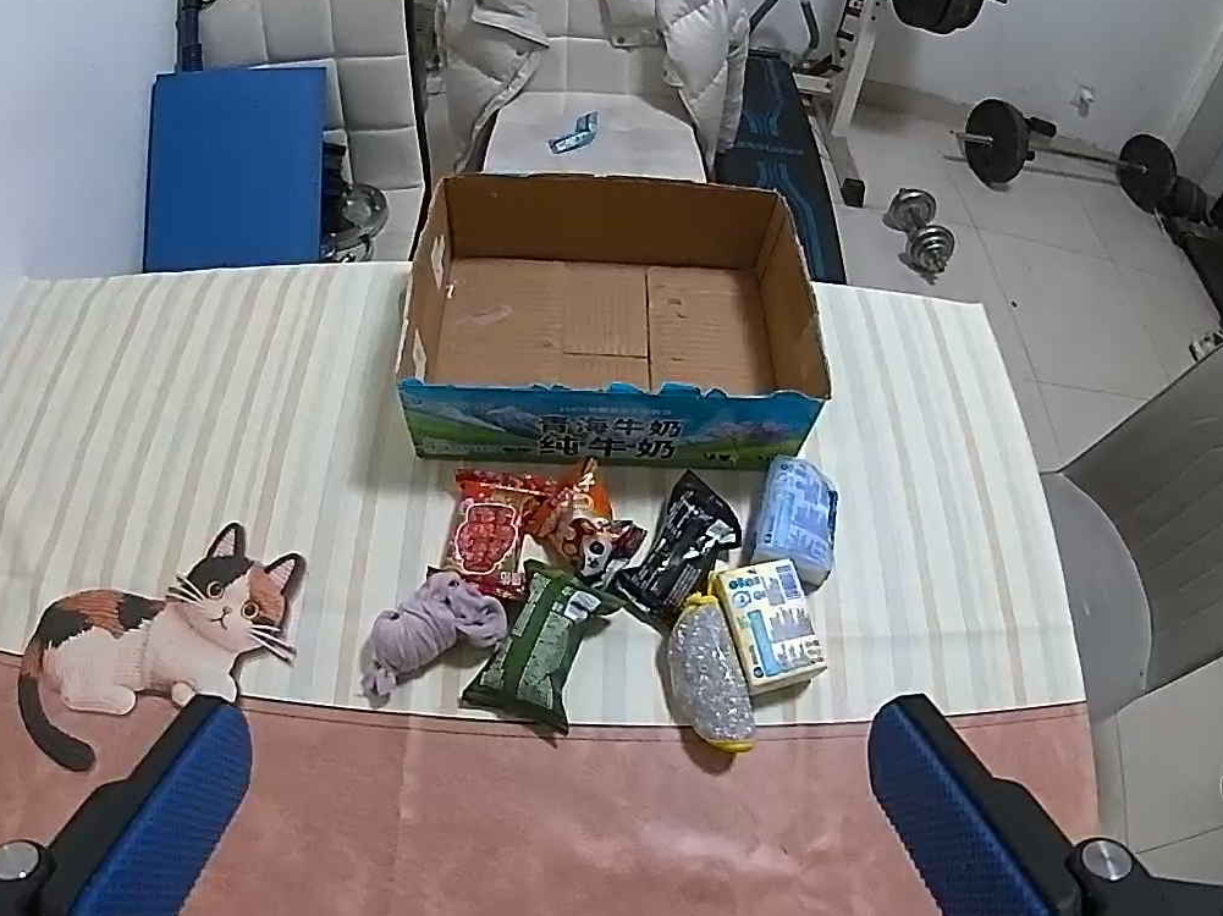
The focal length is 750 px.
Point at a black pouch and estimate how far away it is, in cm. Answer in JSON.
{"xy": [679, 562], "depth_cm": 55.2}
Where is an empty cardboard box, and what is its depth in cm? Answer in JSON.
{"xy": [616, 312], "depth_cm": 69.2}
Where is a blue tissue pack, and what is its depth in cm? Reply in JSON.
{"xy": [795, 522], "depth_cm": 55.5}
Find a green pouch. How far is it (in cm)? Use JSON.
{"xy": [543, 647], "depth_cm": 49.8}
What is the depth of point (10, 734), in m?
0.475
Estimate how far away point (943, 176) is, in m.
1.937
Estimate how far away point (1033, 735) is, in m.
0.502
